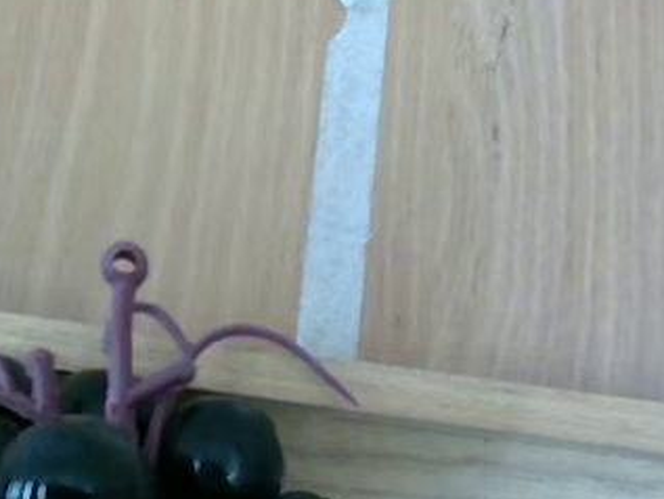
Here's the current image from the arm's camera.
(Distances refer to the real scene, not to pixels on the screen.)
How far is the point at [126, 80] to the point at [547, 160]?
0.086 metres
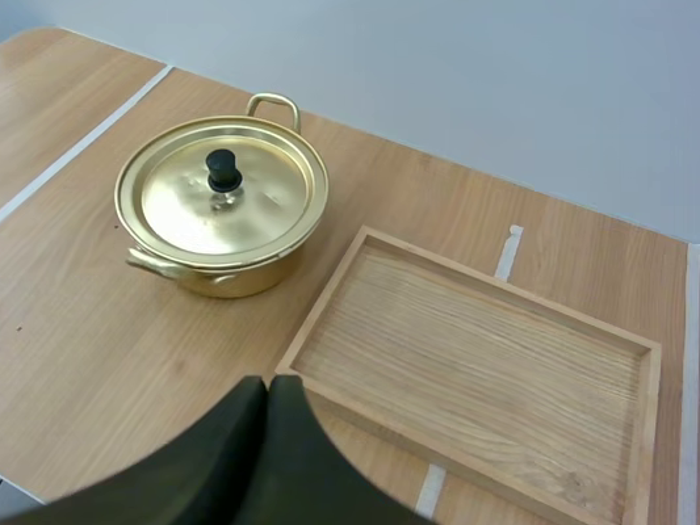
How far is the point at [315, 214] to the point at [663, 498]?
0.319 metres
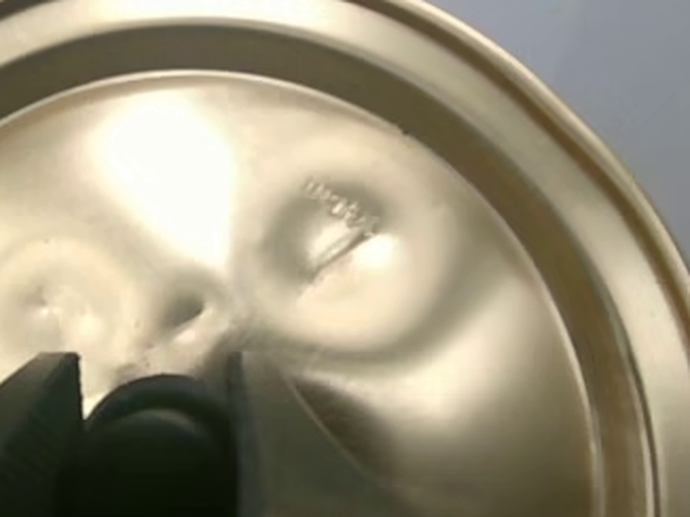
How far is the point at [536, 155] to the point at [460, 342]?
0.033 metres
